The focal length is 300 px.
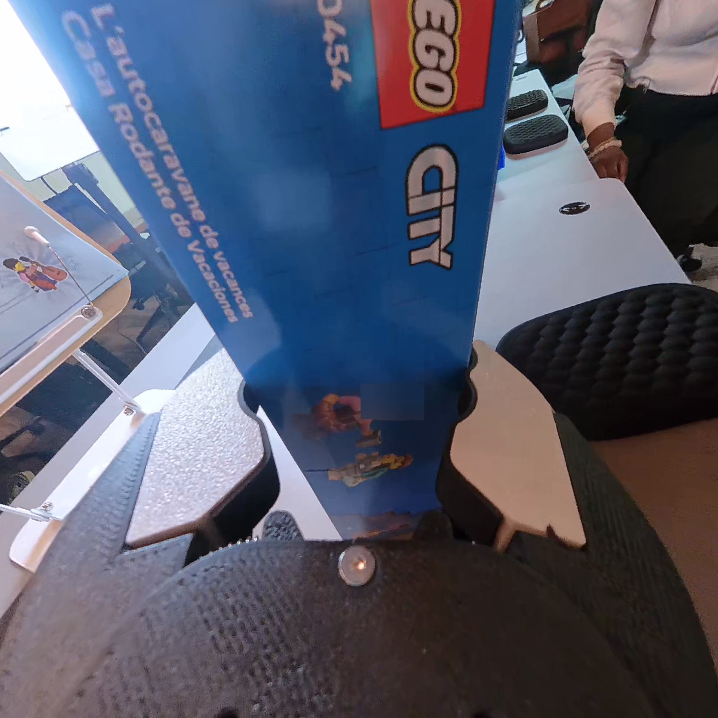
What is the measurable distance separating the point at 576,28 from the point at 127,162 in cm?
325.3

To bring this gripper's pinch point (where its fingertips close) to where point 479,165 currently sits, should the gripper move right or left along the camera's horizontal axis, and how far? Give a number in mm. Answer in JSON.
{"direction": "right", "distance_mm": 25}

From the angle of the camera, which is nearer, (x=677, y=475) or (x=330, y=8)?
(x=330, y=8)

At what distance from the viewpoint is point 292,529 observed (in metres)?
0.059

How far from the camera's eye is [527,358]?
0.872ft

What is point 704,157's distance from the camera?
2.283ft

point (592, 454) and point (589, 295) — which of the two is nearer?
point (592, 454)

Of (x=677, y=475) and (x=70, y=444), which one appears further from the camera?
(x=70, y=444)

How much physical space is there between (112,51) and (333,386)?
0.081 m

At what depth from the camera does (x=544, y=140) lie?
2.224ft

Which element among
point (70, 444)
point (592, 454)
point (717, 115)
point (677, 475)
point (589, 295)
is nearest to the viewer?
point (592, 454)

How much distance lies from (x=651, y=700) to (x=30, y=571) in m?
0.493

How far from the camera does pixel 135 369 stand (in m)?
0.531

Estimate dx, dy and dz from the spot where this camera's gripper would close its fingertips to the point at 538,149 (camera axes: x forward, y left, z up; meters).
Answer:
(0.541, -0.408, 0.467)

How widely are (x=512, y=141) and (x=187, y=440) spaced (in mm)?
921

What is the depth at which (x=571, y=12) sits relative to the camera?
1955 millimetres

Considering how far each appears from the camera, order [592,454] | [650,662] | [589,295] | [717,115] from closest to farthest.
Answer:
[650,662] < [592,454] < [589,295] < [717,115]

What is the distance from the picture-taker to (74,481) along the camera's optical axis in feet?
1.234

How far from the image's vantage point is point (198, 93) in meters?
0.048

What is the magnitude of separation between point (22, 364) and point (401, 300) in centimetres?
34.2

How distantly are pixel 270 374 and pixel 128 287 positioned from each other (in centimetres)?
35.4

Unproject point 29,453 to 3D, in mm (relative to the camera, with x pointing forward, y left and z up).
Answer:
(1663, 1818, -523)

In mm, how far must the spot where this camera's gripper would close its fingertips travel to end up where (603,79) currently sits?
1071

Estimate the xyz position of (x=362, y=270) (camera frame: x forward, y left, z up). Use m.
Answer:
(0.072, -0.001, 0.021)

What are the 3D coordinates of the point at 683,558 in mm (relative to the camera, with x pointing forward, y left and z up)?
(168, -181, -111)

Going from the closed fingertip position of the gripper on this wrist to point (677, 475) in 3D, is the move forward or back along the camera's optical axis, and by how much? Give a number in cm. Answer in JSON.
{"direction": "forward", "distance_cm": 4.9}

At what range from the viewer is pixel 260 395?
0.322 feet
